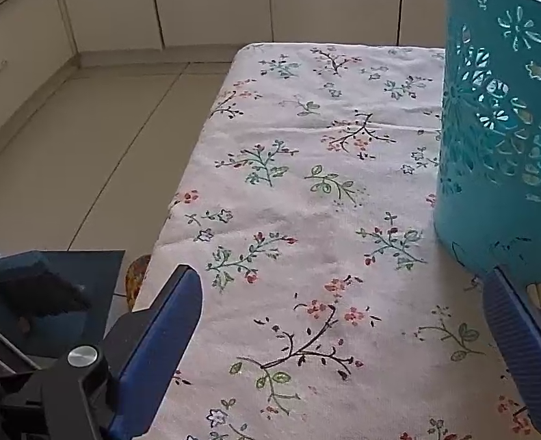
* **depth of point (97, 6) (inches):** 46.3
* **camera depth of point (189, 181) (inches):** 11.3
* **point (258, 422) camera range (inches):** 7.0
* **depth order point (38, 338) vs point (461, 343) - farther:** point (38, 338)
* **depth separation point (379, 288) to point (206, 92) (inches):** 37.8
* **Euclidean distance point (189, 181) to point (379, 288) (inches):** 5.7
